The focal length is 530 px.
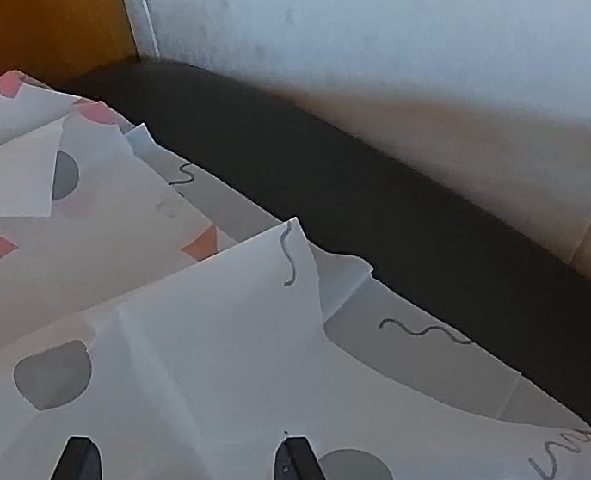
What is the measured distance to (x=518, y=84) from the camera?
0.857 feet

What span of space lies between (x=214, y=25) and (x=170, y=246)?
0.695 feet

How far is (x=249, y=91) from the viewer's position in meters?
0.383

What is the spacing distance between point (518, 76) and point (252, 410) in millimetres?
217

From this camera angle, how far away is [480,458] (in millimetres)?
171

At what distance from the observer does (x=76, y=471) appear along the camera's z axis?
9.1cm

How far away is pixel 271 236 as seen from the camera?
0.218 meters

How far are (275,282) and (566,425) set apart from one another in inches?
5.80

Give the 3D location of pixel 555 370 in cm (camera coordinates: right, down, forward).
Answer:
(12.7, 5.6, 22.7)

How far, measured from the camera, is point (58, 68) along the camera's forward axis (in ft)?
1.356

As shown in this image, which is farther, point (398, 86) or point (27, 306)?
point (398, 86)

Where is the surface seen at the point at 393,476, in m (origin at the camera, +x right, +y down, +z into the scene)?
(0.036, 0.078, 0.164)

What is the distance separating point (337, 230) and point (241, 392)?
0.422ft

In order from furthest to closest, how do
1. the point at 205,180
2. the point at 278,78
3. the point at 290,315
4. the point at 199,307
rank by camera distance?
the point at 278,78 > the point at 205,180 > the point at 290,315 > the point at 199,307

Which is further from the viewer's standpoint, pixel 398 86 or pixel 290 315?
pixel 398 86

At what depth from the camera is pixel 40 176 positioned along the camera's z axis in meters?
0.269

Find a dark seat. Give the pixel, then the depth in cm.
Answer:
(457, 259), 27.4 cm

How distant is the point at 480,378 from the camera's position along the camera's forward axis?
0.225 meters
